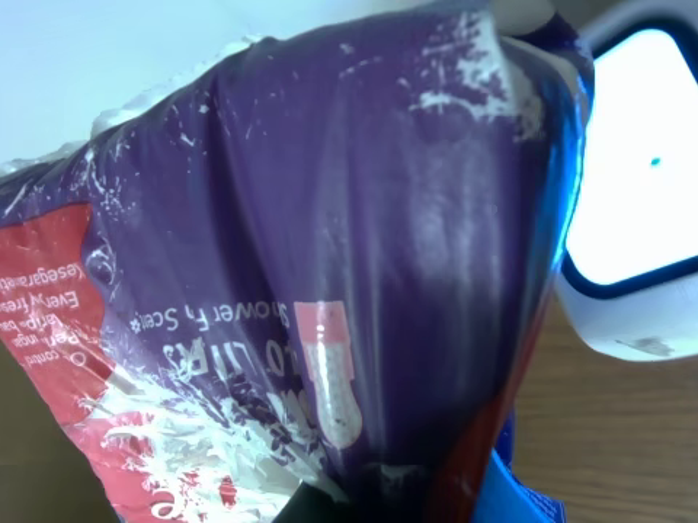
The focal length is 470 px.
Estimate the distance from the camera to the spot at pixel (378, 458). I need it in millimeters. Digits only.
69
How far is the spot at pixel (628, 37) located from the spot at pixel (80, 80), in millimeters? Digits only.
235
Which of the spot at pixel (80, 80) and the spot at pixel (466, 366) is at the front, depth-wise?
spot at pixel (466, 366)
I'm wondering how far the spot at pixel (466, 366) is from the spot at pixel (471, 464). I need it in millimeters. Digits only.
13
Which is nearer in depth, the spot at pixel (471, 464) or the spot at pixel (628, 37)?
spot at pixel (471, 464)
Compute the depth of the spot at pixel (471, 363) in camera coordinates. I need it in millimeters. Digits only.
65
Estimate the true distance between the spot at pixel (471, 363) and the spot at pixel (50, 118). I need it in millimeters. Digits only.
277
